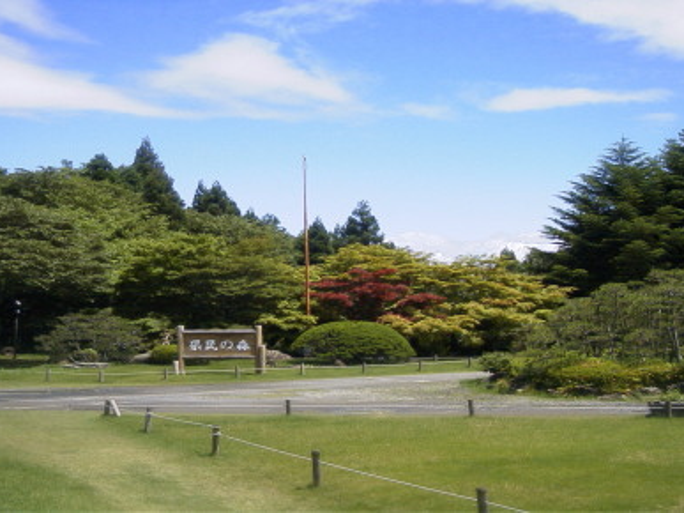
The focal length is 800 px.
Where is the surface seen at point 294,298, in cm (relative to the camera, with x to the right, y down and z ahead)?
(-275, 239, 4596)

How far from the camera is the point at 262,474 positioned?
14.8 metres

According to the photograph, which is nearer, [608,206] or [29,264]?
[29,264]

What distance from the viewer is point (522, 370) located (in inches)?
1030

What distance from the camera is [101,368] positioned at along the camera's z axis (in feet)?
113

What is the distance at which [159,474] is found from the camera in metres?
14.8

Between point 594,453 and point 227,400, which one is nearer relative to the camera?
point 594,453

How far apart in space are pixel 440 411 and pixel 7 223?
93.6ft

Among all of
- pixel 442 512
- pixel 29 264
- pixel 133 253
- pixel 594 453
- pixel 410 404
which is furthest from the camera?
pixel 133 253

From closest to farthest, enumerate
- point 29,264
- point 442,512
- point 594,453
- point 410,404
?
point 442,512 < point 594,453 < point 410,404 < point 29,264

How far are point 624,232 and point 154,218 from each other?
1289 inches

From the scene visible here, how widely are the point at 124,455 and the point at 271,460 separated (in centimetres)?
315

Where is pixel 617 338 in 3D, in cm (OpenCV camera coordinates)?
(919, 274, 2687)

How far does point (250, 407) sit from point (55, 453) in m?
7.66

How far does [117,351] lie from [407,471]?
28.0 m

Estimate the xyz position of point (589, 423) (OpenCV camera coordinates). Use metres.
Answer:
(5.45, 3.68, 17.73)

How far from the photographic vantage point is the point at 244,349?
35144 mm

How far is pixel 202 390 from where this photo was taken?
2944 centimetres

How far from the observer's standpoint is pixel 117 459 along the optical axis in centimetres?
1601

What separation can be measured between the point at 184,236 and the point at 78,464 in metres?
30.0

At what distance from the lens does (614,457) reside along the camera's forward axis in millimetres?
13927

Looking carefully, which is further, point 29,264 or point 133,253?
point 133,253

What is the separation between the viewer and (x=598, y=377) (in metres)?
23.2
